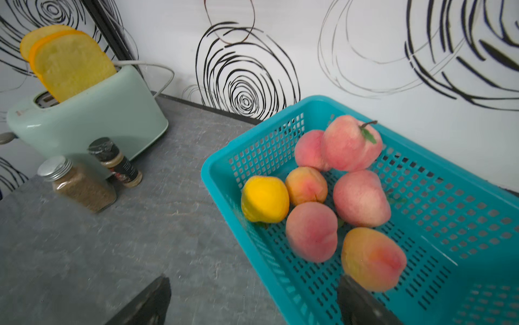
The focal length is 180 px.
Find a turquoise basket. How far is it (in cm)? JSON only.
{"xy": [453, 225], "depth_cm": 24.0}
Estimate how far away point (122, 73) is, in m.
0.36
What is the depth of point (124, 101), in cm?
37.3
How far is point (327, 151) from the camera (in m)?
0.27
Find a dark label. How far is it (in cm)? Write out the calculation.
Position in the image: (125, 172)
Edge pixels: (118, 164), (132, 180)
Size in the image = sqrt((132 - 118)^2 + (180 - 164)^2) = 21 px
True size: about 4.2 cm
Distance from the camera = focal length * true size / size in the image = 180 * 4.2 / 21 = 36.0 cm
